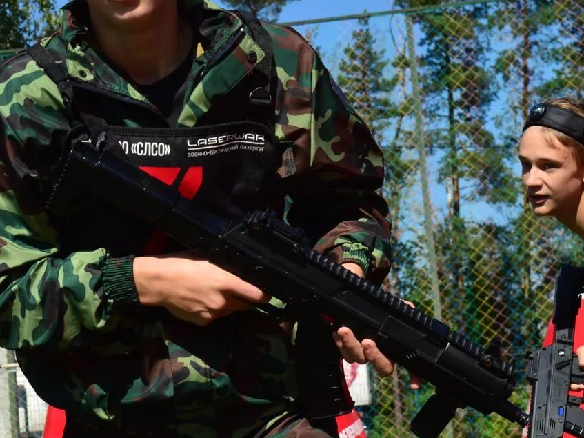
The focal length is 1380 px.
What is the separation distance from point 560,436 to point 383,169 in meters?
1.23

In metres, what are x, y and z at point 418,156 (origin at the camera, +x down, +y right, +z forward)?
(-0.50, 1.02, 11.17)

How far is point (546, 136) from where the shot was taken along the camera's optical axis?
3681 millimetres

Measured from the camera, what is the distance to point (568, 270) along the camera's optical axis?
378cm

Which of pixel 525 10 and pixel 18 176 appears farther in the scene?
pixel 525 10

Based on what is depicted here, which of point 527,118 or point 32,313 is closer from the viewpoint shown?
point 32,313

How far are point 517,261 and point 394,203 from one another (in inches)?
46.9

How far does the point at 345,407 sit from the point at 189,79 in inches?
24.2

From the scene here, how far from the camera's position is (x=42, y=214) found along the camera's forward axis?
2311 mm

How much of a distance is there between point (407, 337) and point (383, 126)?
8803 millimetres

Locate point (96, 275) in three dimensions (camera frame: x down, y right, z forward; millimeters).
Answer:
(89, -309, 2169)

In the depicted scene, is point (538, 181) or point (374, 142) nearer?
point (374, 142)

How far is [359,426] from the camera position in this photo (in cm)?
653

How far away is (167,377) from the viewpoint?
220 cm

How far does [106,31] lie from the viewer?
236cm

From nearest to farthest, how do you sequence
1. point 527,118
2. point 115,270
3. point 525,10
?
point 115,270 → point 527,118 → point 525,10

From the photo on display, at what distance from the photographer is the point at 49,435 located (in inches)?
241

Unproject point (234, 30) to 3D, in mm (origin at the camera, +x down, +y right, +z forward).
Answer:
(-327, -99, 2382)

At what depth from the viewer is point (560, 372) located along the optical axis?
3.60 m

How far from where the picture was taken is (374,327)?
2294 millimetres

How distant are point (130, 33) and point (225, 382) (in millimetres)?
614

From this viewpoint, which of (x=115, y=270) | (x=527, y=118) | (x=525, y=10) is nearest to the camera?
(x=115, y=270)

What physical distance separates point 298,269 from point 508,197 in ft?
32.2
